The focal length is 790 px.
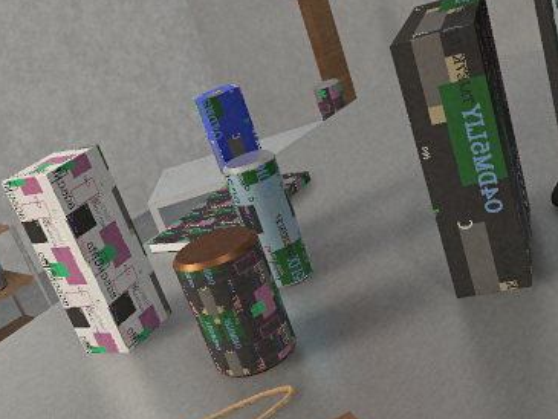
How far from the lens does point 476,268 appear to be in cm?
64.9

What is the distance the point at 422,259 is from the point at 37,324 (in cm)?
46.1

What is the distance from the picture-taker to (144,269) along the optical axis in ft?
2.650

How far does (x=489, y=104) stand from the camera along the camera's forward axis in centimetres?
59.2

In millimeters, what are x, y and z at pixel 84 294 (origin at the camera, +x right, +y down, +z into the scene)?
(-186, 82, 771)

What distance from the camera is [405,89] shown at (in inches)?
23.81

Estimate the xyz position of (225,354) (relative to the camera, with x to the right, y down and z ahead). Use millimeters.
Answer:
(-44, 120, 654)

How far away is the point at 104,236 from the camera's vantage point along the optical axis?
76.8 centimetres

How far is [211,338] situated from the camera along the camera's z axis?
0.654 m

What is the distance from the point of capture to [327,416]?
0.569 m

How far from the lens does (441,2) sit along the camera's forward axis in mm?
710

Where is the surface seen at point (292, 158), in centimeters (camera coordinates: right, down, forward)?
(2.2, -7.9, 123.5)

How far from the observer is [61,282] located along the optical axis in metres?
0.778
